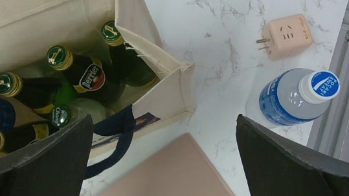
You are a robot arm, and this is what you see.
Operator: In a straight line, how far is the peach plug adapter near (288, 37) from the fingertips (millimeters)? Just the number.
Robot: 338
